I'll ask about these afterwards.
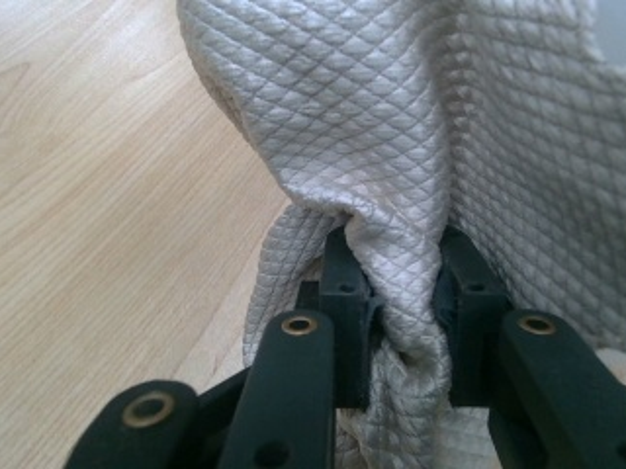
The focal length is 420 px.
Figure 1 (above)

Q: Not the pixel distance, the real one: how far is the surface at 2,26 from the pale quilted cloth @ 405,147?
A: ~0.239 metres
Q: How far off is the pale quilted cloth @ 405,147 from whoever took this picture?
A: ~0.079 metres
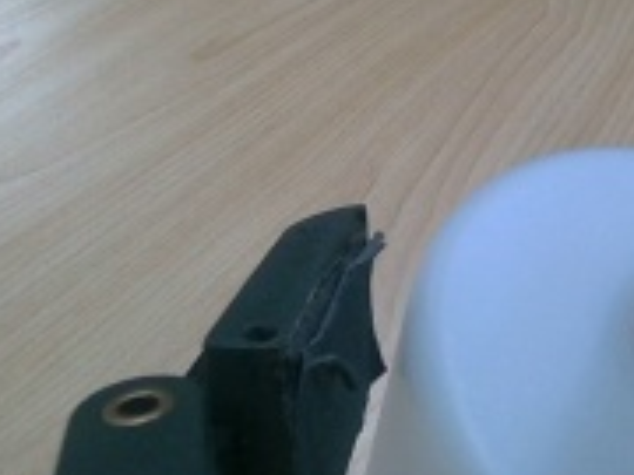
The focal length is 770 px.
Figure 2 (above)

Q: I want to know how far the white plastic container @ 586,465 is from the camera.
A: ~0.098 metres
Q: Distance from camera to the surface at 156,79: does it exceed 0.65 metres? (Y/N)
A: N
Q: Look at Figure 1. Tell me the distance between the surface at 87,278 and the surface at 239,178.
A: ~0.067 metres
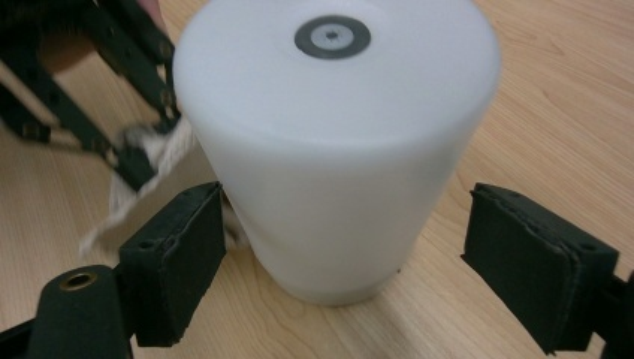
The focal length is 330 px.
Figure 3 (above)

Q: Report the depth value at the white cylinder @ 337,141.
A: ~0.061 metres
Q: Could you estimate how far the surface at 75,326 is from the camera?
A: ~0.051 metres
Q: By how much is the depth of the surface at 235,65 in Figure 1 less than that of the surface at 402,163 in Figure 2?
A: 0.218 metres
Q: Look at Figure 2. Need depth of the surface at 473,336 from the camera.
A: ~0.110 metres
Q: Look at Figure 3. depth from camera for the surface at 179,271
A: ~0.070 metres
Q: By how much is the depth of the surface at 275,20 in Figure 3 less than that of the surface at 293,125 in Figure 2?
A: 0.218 metres
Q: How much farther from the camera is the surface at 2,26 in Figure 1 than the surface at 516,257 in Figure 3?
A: 0.146 metres
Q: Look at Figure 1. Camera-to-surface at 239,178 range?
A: ~0.176 metres
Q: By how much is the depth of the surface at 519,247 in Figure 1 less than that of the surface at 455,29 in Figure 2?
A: 0.266 metres
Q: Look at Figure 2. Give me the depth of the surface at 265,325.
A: ~0.077 metres
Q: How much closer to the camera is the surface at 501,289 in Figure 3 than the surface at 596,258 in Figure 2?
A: 0.038 metres
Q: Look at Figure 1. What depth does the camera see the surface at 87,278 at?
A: ~0.160 metres
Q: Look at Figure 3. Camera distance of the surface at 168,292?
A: ~0.066 metres
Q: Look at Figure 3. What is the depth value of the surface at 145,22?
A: ~0.143 metres
